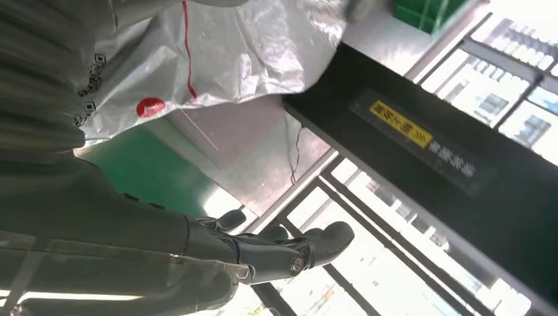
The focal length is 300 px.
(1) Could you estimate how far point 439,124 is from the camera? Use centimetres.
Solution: 35.6 cm.
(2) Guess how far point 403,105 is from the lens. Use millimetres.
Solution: 378 mm.
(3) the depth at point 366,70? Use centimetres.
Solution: Roughly 41.1 cm from the viewpoint.
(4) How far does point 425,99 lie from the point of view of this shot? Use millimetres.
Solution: The depth is 371 mm.
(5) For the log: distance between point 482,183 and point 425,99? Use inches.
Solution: About 4.7 in.
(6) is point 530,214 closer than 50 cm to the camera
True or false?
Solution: True
